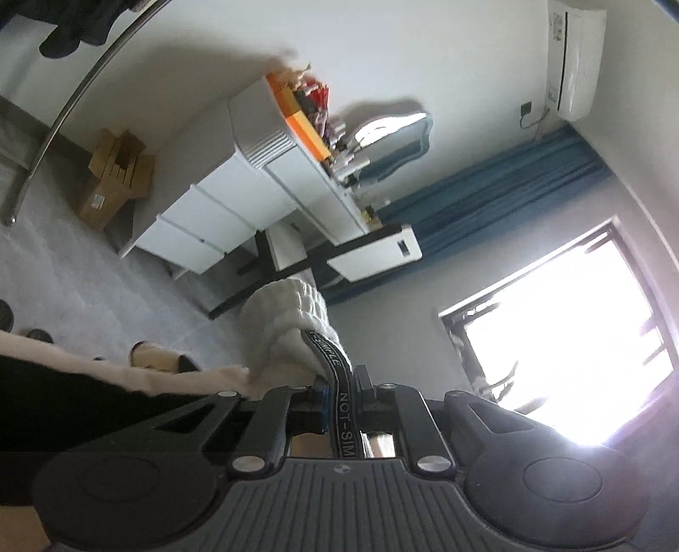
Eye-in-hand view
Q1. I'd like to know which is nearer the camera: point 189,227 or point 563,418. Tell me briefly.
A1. Comparing point 189,227 and point 563,418, the smaller distance from the camera belongs to point 189,227.

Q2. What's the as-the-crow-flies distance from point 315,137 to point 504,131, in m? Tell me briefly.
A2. Straight-line distance, point 315,137 to point 504,131: 1.43 metres.

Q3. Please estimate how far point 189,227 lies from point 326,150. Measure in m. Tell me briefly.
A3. The distance of point 189,227 from point 326,150 is about 0.57 metres.

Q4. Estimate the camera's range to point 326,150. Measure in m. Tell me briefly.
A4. From where the picture was taken, point 326,150 is about 1.06 metres away.

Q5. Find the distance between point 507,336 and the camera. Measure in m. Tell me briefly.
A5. Measured from the camera, point 507,336 is 1.80 metres away.

